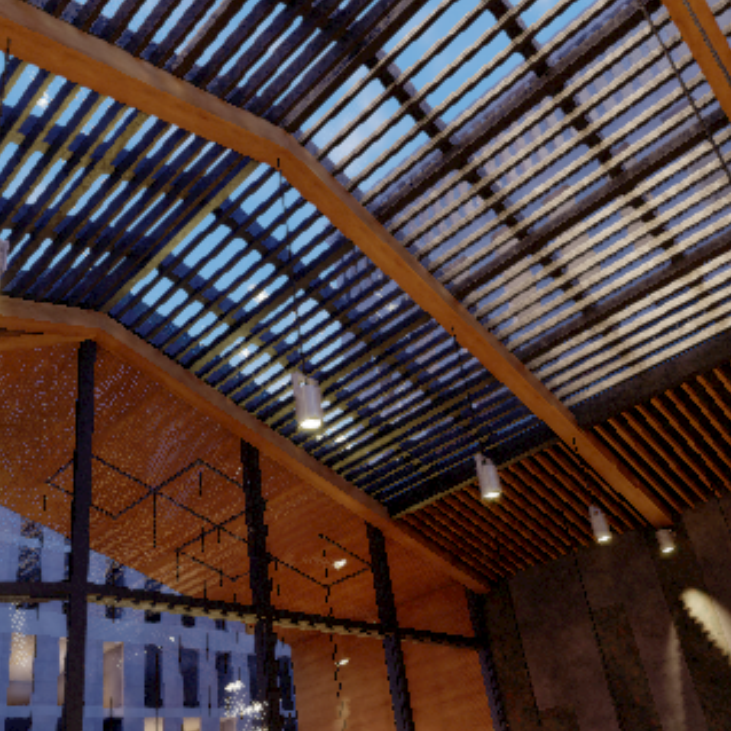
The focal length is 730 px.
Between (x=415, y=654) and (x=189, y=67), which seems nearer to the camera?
(x=189, y=67)

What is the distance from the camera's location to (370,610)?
11233 mm

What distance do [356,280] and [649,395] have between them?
3163 millimetres

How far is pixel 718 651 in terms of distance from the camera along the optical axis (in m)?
7.82

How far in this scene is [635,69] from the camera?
5.45 metres

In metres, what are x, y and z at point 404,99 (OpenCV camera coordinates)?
(0.29, -1.92, 5.78)

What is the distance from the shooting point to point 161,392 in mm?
8102

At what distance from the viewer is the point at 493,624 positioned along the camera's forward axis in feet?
32.2

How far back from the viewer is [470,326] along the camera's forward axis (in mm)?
6816

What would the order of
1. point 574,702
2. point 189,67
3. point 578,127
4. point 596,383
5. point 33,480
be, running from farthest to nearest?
1. point 33,480
2. point 574,702
3. point 596,383
4. point 578,127
5. point 189,67

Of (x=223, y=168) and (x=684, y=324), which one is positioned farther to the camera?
(x=684, y=324)

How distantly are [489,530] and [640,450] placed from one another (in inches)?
87.4

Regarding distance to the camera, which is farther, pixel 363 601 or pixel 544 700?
pixel 363 601

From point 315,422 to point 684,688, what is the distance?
616cm

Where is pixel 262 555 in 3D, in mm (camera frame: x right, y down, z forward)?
(-1074, 2020, 7438)

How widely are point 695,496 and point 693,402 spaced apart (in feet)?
5.23

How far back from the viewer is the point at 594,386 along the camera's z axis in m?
7.62

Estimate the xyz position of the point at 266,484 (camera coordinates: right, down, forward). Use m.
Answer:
(-1.24, 1.56, 9.13)

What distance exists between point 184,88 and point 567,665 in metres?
7.75

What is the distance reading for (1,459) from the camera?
29.9ft

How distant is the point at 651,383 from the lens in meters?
7.36

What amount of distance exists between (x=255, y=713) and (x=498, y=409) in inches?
1275

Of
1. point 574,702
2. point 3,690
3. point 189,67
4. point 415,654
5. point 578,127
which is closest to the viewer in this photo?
point 189,67
